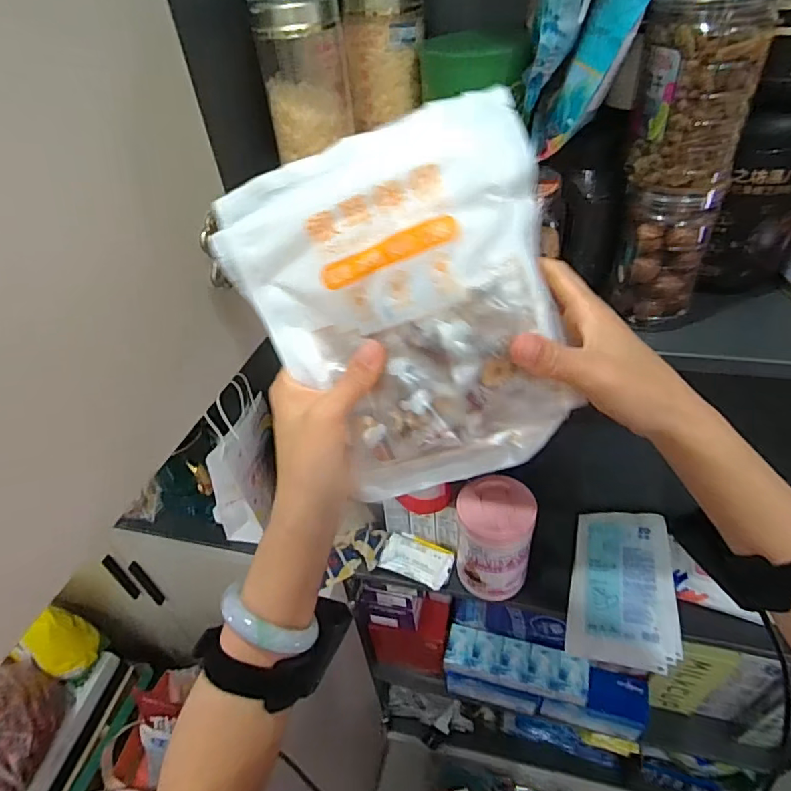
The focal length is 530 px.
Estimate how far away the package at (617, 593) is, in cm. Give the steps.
Endpoints: (623, 513), (623, 668)
Real size ≈ 21.9 cm
Size in the image = 668 - 513 = 155 px
Depth = focal length × real size / size in the image = 530 × 21.9 / 155 = 74.9 cm
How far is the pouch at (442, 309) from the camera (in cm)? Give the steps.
Endpoints: (348, 137), (488, 473)
Real size ≈ 21.8 cm
Size in the image = √((488 - 348)² + (473 - 137)²) = 364 px
Depth = focal length × real size / size in the image = 530 × 21.8 / 364 = 31.7 cm
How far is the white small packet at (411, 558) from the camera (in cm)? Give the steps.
Endpoints: (384, 547), (450, 575)
Real size ≈ 10.9 cm
Size in the image = √((450 - 384)² + (575 - 547)²) = 72 px
Depth = focal length × real size / size in the image = 530 × 10.9 / 72 = 80.2 cm
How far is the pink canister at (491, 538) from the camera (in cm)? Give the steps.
Endpoints: (496, 475), (496, 601)
Real size ≈ 17.6 cm
Size in the image = 601 - 475 = 126 px
Depth = focal length × real size / size in the image = 530 × 17.6 / 126 = 74.0 cm
